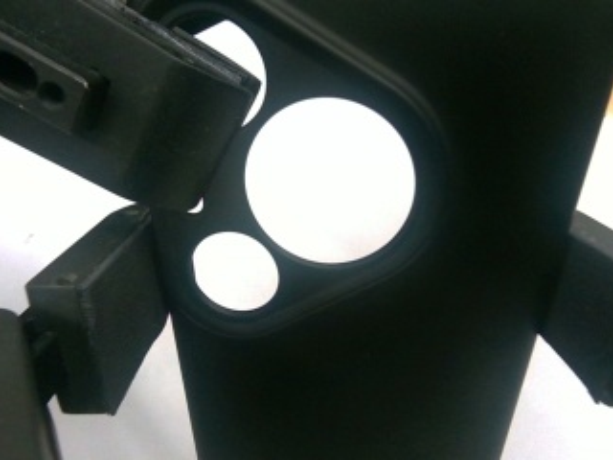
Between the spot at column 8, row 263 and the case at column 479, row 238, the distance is 12.1 inches.
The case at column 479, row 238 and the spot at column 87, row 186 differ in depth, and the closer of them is the case at column 479, row 238.
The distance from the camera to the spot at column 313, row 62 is 2.7 inches.
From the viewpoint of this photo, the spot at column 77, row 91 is 2.1 inches away.
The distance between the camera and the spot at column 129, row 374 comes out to 3.1 inches.
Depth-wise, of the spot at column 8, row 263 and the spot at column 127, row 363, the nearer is the spot at column 127, row 363.
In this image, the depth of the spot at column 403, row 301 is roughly 3.3 inches.
